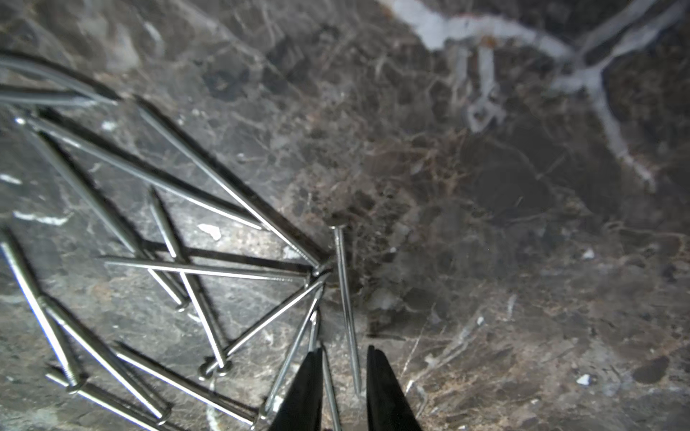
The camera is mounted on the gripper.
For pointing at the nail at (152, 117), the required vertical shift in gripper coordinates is up.
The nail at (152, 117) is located 9.9 cm from the end effector's fingertips.
